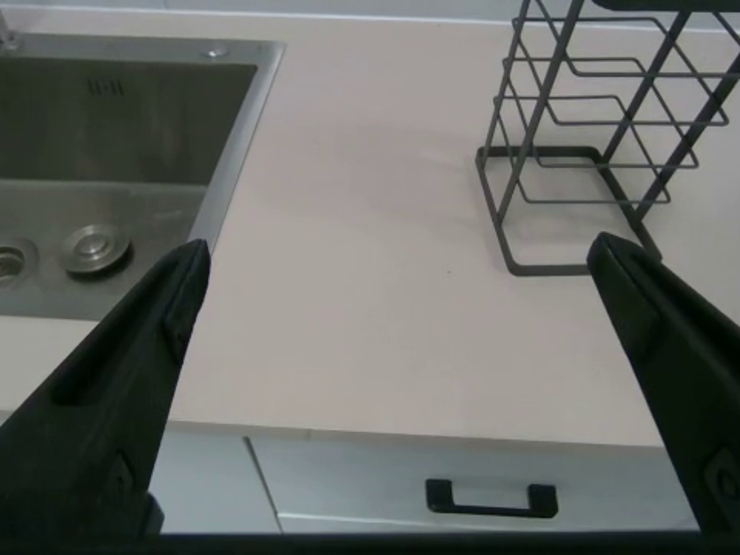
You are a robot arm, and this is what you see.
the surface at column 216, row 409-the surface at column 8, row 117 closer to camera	The surface at column 216, row 409
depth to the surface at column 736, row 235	37.7 cm
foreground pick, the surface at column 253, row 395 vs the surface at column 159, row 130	The surface at column 253, row 395
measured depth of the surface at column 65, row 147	63.6 cm
